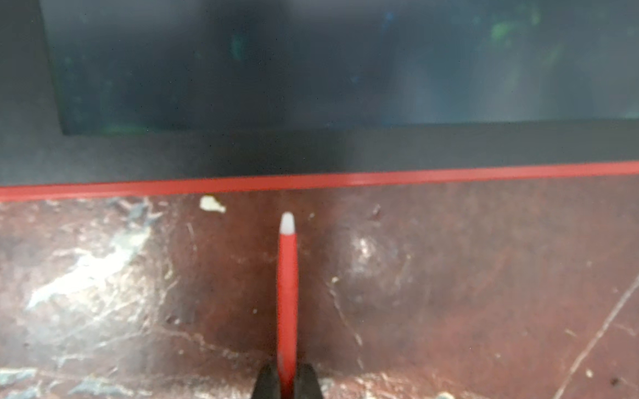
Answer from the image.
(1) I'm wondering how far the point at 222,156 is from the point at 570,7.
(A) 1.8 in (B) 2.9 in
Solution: (B) 2.9 in
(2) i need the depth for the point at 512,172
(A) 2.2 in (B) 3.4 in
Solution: (B) 3.4 in
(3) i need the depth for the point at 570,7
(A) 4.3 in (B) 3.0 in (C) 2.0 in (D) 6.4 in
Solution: (B) 3.0 in
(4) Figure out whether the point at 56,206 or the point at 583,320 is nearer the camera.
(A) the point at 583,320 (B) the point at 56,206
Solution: (B) the point at 56,206
